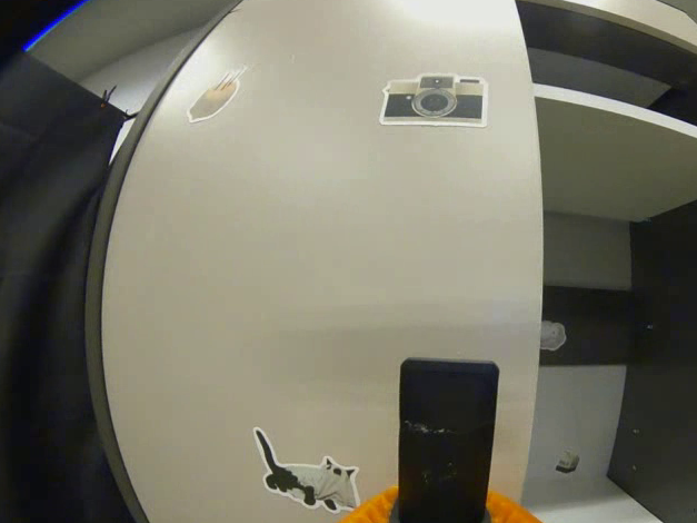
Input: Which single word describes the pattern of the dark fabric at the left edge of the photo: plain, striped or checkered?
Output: Plain
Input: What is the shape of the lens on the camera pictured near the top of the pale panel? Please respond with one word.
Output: Circular
Input: Range to the point located at (448, 470)?
Output: 0.092 m
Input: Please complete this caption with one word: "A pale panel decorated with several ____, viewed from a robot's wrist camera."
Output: Stickers
Input: What is the true 3D distance from pixel (494, 263) to pixel (528, 373)?
Output: 0.058 m
